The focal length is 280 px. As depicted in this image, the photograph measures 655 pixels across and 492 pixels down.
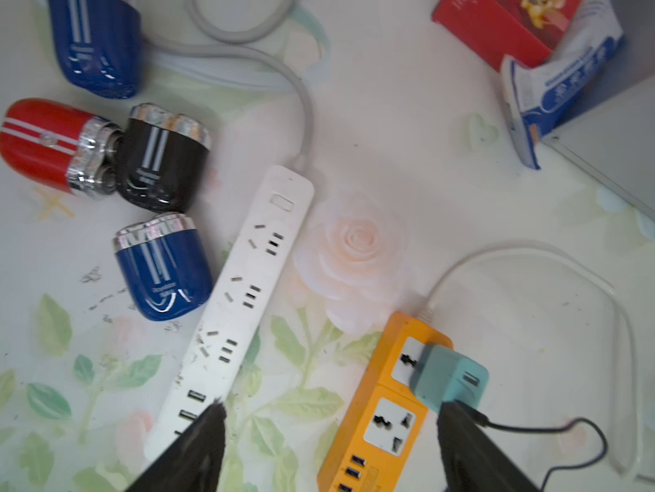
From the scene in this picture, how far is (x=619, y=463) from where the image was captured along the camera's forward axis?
0.903ft

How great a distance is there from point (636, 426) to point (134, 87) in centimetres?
56.6

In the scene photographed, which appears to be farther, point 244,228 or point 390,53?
point 390,53

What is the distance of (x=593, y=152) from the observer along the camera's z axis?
26.9 centimetres

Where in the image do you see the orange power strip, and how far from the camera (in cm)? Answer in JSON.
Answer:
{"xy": [347, 438], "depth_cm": 21.6}

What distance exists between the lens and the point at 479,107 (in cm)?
27.4

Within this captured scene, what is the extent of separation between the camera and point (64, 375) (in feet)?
0.698

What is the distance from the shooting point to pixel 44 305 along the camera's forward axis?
21.4 centimetres

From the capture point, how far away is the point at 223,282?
208 millimetres

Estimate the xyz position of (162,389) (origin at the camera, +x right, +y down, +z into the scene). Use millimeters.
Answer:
(-134, 109, 221)

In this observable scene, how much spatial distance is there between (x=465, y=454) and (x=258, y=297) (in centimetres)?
16.8

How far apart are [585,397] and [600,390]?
2.0 centimetres

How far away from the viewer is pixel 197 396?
0.657ft

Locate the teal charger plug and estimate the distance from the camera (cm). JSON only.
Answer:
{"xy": [450, 379], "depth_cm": 17.4}

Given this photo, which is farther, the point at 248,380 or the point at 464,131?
the point at 464,131

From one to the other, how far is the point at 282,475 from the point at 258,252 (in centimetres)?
18.0

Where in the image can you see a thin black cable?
[540,427]

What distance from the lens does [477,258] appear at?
264 mm

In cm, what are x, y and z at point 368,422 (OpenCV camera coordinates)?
(3.2, 13.0, 21.2)
